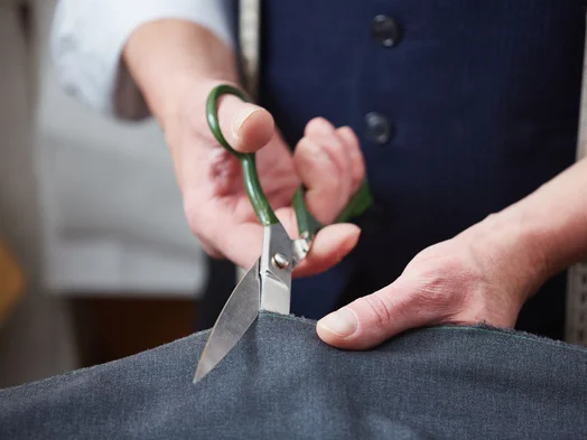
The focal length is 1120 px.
| the scissor blade near 231,323 est. width | 1.6 cm |
| the scissor blade near 231,323 → the scissors near 272,256 length | 6.9 cm |
